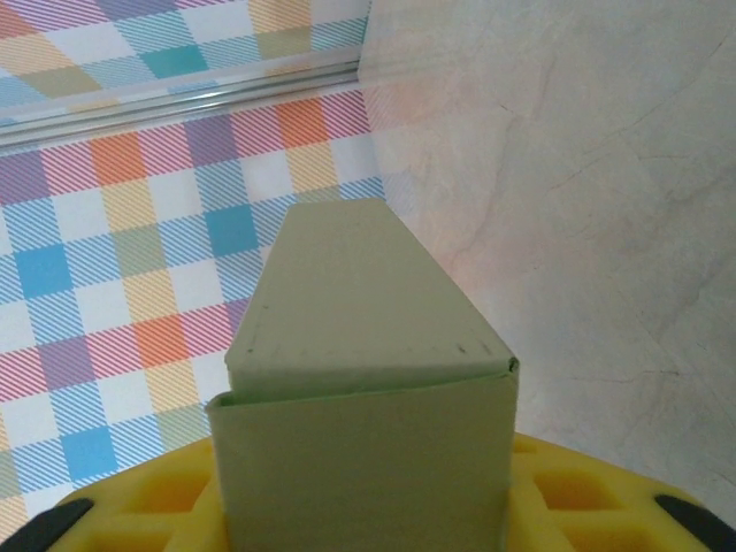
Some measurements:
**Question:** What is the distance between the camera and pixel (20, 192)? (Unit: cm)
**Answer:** 81.6 centimetres.

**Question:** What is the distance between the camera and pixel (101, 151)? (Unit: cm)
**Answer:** 83.0 centimetres.

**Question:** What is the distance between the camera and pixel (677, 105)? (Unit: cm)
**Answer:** 17.8 centimetres.

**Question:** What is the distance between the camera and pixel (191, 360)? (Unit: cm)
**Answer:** 85.2 centimetres.

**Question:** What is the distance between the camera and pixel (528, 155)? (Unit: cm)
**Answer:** 30.0 centimetres.

